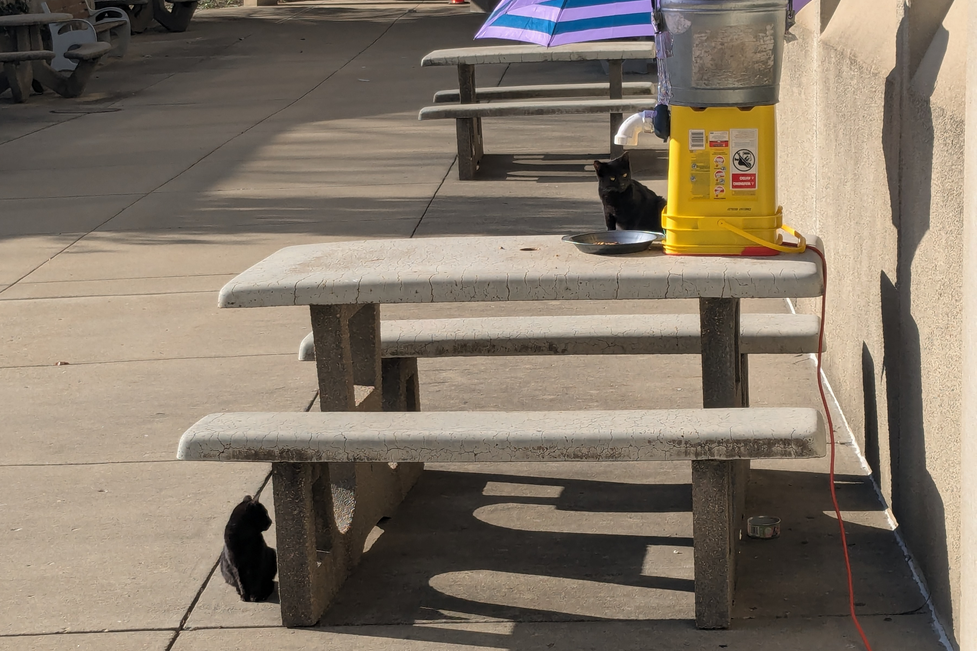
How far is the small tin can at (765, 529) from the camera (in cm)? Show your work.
Edges: (747, 527), (780, 527)
Real span ≈ 9.6 cm
Span in pixels = 780 − 747 = 33 px
Focal length ≈ 1380 px
Depth = focal length × real span ÷ span in pixels = 1380 × 9.6 ÷ 33 = 401.5 cm
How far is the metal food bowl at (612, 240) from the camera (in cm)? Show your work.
Edges: (561, 239), (661, 239)
Real span ≈ 27.7 cm
Span in pixels = 661 − 561 = 100 px
Depth = focal length × real span ÷ span in pixels = 1380 × 27.7 ÷ 100 = 382.3 cm
